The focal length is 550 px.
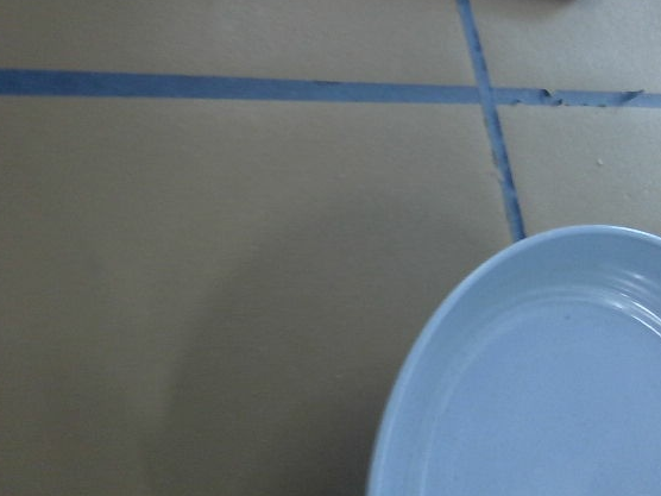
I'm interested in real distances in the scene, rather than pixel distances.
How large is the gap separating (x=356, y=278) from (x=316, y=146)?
59 millimetres

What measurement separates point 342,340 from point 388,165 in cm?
8.3

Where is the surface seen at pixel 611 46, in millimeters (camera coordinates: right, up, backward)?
(182, 130, -358)

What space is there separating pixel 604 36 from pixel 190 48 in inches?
10.89

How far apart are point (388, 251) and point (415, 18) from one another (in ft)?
0.41

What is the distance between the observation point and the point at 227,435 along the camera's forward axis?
0.637 feet

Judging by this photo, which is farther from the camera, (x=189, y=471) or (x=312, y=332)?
(x=312, y=332)

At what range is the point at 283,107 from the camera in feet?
0.77

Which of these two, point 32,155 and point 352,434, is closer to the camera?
point 32,155

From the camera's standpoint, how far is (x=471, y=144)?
28.1 cm

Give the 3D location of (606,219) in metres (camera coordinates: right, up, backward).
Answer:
(0.159, 0.016, -0.318)

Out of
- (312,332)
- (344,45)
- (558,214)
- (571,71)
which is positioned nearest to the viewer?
(312,332)

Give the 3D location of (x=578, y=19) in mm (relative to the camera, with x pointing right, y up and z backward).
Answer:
(156, 144, -347)

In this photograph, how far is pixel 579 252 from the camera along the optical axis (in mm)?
204

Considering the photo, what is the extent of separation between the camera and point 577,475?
0.20m

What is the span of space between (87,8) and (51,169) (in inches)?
2.54

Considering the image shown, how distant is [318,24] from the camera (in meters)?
0.25

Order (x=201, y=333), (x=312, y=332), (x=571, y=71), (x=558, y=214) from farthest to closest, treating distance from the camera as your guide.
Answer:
(x=571, y=71)
(x=558, y=214)
(x=312, y=332)
(x=201, y=333)

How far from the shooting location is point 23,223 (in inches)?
7.01

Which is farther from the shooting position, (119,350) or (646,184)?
(646,184)

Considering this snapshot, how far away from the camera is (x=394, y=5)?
276mm

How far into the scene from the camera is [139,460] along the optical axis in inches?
7.09

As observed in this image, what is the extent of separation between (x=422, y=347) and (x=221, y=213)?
90 mm
